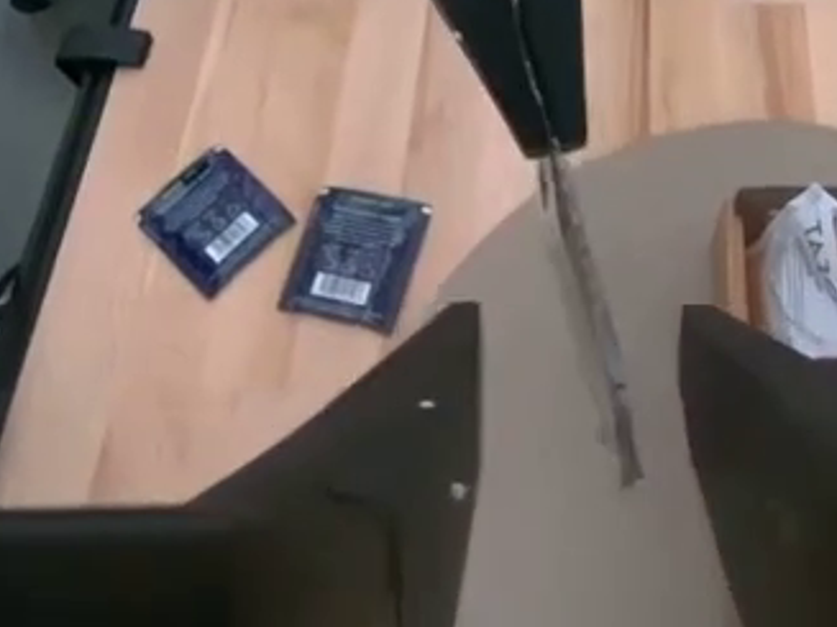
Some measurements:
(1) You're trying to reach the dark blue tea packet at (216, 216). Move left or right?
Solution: left
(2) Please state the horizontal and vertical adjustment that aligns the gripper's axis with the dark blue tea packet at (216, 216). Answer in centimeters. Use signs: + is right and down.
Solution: (-17.8, 11.8)
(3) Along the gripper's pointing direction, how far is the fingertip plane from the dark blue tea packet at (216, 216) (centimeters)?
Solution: 33.9
